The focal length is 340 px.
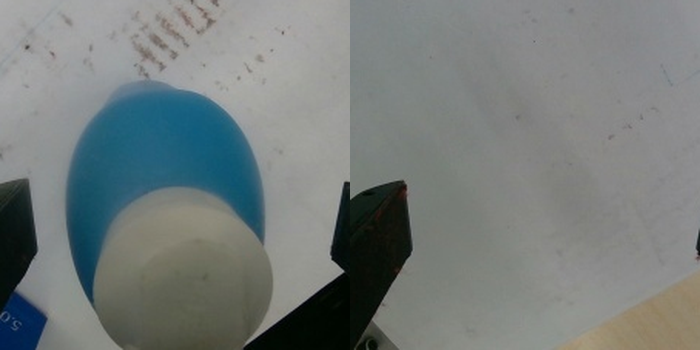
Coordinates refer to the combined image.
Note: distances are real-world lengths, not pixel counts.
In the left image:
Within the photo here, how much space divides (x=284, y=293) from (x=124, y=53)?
22.7 cm

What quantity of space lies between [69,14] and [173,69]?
7.6 centimetres

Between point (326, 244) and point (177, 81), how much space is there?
175 millimetres

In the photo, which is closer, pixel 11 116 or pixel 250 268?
pixel 250 268

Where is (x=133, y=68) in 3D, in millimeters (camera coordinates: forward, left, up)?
(224, 28, 72)

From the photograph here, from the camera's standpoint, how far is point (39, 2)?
8.06 inches

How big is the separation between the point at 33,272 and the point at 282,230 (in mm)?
196

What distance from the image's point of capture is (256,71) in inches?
9.29

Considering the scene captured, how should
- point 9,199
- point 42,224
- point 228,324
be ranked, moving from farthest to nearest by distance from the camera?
point 42,224
point 9,199
point 228,324

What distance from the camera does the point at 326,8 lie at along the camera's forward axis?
232 millimetres

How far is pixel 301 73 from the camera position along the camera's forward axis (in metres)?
0.24

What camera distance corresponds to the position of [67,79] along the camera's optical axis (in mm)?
219

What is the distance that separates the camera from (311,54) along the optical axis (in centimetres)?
23.9

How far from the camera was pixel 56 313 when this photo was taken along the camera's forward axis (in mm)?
261

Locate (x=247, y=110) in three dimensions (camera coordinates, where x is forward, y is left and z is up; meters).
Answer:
(0.242, -0.051, 0.046)

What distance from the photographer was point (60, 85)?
220 mm

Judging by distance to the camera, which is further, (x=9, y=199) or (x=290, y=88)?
(x=290, y=88)
